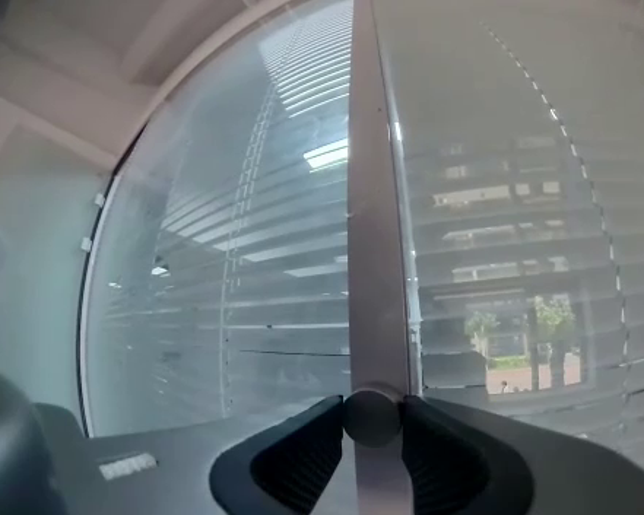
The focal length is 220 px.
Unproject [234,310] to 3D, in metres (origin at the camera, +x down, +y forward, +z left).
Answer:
(0.052, 0.224, 0.091)

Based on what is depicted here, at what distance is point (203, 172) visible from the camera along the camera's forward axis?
33.0 cm

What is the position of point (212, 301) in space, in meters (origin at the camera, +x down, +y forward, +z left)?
(0.046, 0.246, 0.126)

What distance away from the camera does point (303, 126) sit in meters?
0.25

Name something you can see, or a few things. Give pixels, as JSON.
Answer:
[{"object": "vertical grey frame post", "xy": [373, 215]}, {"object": "small round knob", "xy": [373, 417]}]

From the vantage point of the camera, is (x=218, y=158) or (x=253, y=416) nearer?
(x=253, y=416)

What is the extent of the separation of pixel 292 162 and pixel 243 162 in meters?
0.08

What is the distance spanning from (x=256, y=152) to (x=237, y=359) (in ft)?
0.78

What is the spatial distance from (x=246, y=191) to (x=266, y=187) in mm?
32

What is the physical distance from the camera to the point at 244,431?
18.0 centimetres

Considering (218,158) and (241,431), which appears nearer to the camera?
(241,431)

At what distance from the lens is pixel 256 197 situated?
24.9cm

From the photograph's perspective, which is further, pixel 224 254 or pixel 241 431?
pixel 224 254

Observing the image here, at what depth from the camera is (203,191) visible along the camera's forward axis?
31.0 cm

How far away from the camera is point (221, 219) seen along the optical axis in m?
0.27

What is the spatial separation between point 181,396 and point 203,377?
0.07 metres

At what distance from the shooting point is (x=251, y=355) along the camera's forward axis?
19.8cm

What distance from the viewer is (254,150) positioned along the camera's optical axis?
27.5 centimetres
